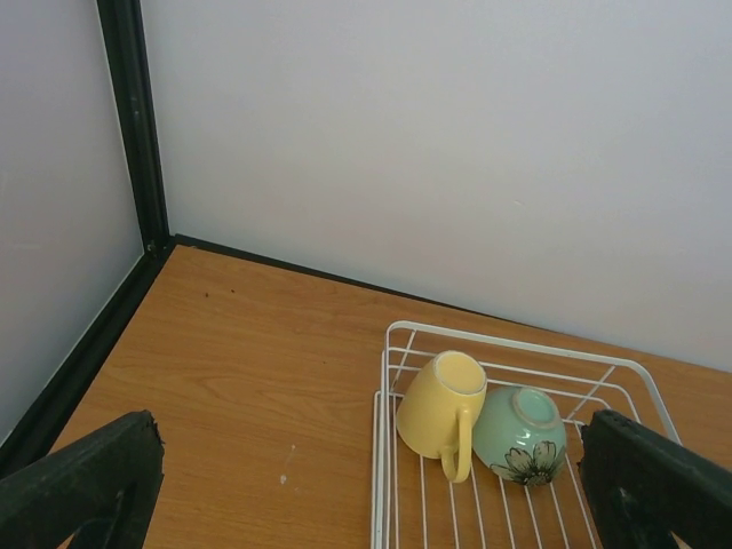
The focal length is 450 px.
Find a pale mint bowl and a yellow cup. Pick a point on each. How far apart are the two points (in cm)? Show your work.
Pale mint bowl: at (519, 435), depth ≈ 47.3 cm
Yellow cup: at (440, 406), depth ≈ 44.0 cm
Offset in the image plane ≈ 9.9 cm
Depth offset = 47.3 - 44.0 = 3.3 cm
Straight-line distance = √(offset in the image plane² + depth offset²) = √(9.9² + 3.3²) = 10.4 cm
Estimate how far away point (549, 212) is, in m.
0.549
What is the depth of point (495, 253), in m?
0.606
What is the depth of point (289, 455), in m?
0.463
